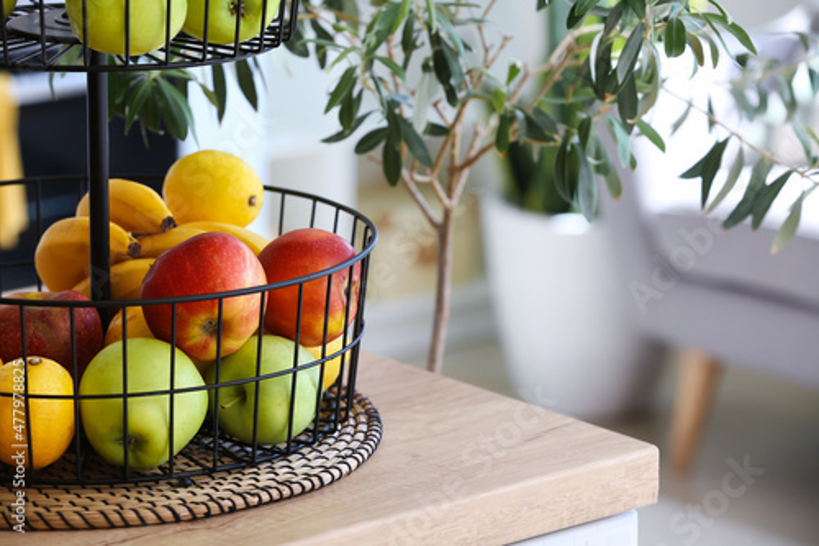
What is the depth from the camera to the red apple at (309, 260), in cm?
136.8
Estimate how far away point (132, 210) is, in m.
1.437
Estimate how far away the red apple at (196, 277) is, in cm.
131.8
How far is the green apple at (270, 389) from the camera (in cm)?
134.3
